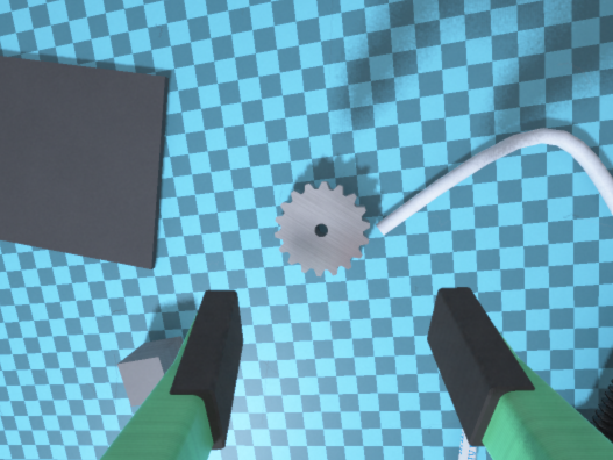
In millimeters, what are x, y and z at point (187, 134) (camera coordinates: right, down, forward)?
(-58, -47, 177)

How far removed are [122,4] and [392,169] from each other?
150 mm

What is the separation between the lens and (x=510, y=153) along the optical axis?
159mm

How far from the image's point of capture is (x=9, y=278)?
204mm

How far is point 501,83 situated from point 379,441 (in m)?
0.183

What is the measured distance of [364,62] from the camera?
0.162 m

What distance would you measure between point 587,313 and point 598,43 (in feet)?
0.376

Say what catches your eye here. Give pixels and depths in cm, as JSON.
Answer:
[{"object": "gear", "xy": [314, 242], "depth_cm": 16.4}, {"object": "cube", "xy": [148, 367], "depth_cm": 17.4}, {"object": "tile", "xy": [76, 158], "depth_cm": 18.3}]

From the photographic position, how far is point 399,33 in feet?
0.518

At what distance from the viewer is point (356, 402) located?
0.187 m

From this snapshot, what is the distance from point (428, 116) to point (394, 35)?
38 mm

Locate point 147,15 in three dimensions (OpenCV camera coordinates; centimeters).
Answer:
(-7.6, -10.2, 17.1)

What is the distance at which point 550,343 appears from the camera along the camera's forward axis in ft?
0.554

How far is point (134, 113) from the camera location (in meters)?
0.176

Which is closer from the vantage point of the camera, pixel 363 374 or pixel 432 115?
pixel 432 115

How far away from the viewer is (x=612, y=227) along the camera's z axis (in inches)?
6.23
